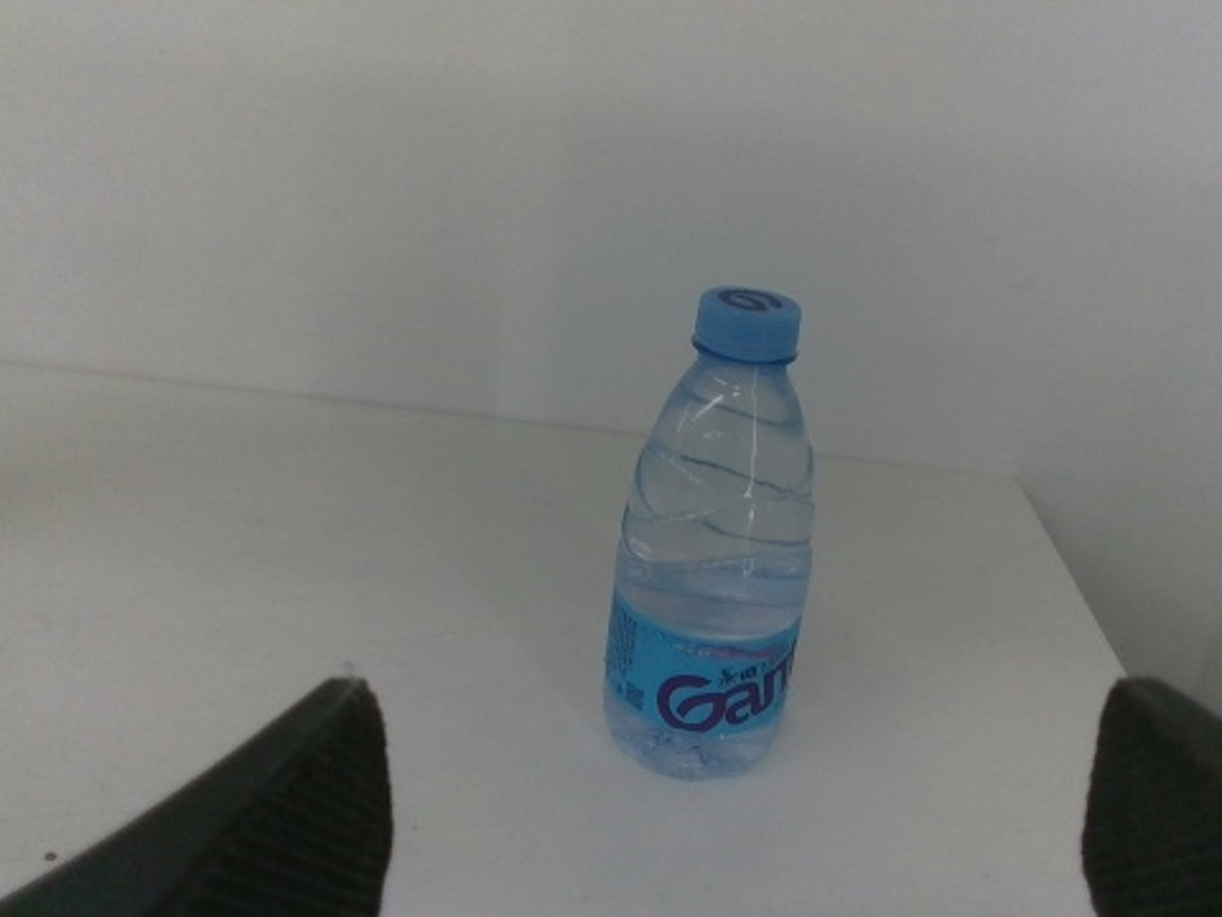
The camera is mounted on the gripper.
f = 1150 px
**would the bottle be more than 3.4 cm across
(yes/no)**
yes

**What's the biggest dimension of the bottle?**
I'd guess 16.2 cm.

